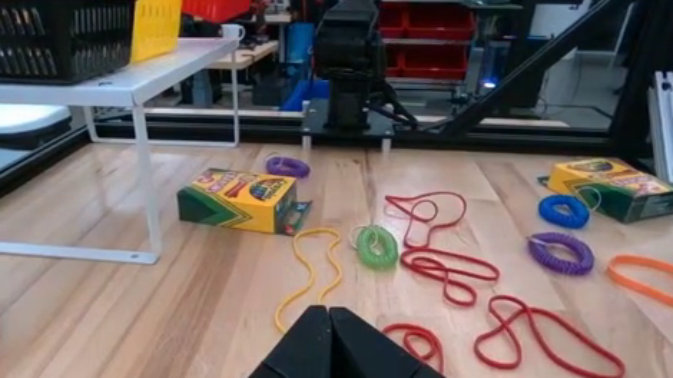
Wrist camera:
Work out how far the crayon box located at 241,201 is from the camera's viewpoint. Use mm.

416 mm

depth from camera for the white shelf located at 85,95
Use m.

0.308 m

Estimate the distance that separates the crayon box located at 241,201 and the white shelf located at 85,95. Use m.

0.155 m

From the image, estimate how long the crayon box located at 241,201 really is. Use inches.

4.4 in

